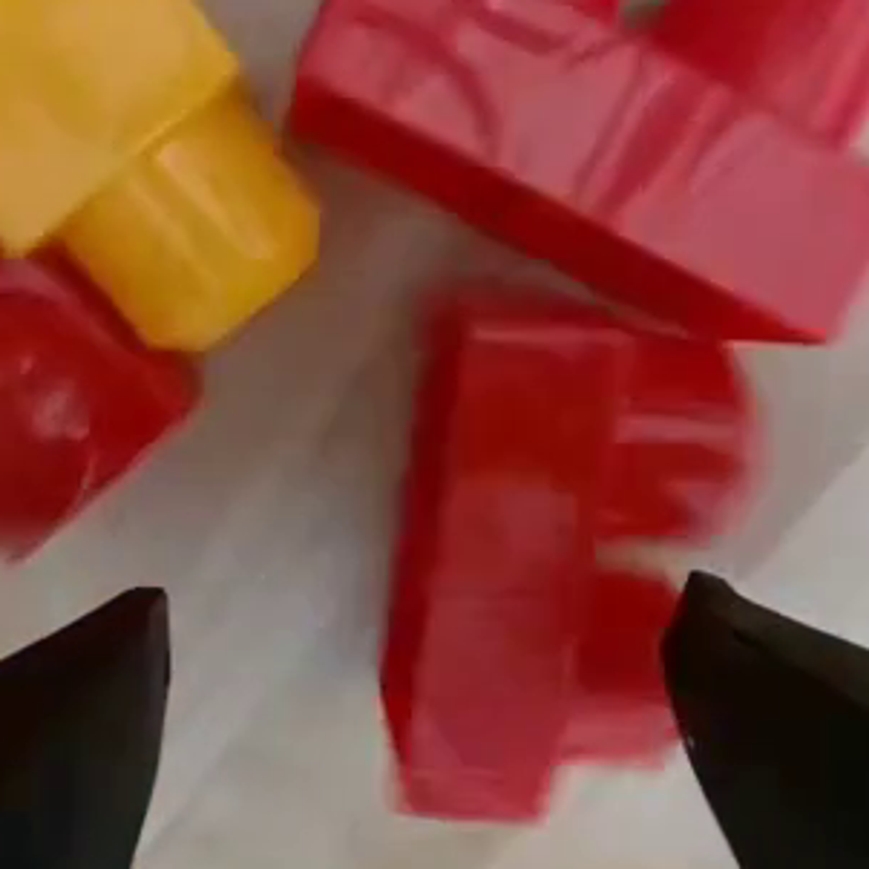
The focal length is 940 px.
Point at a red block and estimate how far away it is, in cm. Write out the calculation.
Position in the image: (643, 151)
Endpoints: (315, 139), (847, 139)
Size in the image = 847 - 315 = 532 px
Actual size ≈ 5.6 cm
Depth = focal length * actual size / size in the image = 940 * 5.6 / 532 = 9.9 cm
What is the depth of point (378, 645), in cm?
14.4
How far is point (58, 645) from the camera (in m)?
0.085
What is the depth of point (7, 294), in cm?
10.0
